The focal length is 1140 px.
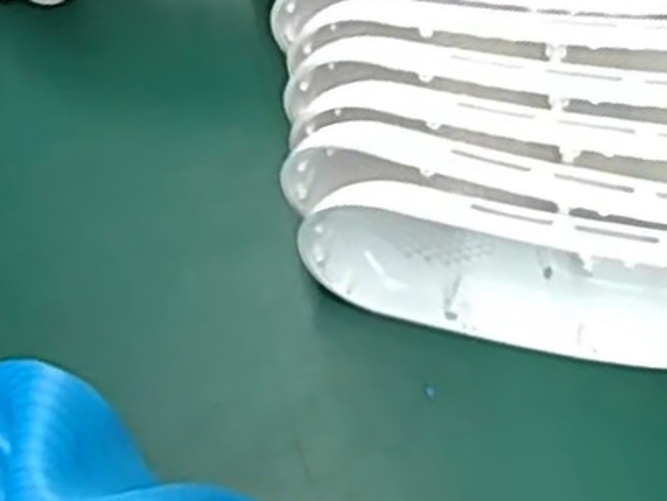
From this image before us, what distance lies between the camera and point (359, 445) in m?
0.331

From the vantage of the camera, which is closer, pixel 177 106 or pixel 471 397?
pixel 471 397

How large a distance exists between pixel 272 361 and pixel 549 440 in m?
0.085

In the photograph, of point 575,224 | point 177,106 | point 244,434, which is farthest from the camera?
point 177,106

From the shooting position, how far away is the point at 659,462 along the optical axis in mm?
323

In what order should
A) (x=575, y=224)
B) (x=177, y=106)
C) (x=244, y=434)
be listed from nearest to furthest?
(x=575, y=224)
(x=244, y=434)
(x=177, y=106)

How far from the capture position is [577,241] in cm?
30.0

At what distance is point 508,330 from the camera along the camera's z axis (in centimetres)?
34.0

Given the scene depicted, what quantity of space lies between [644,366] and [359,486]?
0.092 meters

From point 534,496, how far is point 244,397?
0.089 meters

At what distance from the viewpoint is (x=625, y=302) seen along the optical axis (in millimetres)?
335

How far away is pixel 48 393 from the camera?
0.911ft

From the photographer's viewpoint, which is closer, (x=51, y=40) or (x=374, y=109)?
(x=374, y=109)

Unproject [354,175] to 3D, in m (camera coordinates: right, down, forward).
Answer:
(0.006, -0.021, 0.319)

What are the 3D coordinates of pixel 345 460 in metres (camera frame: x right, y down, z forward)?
(0.004, 0.061, 0.329)

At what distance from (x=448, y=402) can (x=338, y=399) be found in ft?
0.107

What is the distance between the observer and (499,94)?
0.327 metres

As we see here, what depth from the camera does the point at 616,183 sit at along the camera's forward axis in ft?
1.018

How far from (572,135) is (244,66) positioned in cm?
12.9

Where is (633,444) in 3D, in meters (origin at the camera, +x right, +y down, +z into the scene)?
(0.087, 0.057, 0.326)

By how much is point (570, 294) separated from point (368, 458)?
0.077 metres

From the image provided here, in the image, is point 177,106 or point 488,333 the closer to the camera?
point 488,333

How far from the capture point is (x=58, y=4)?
41.4 cm
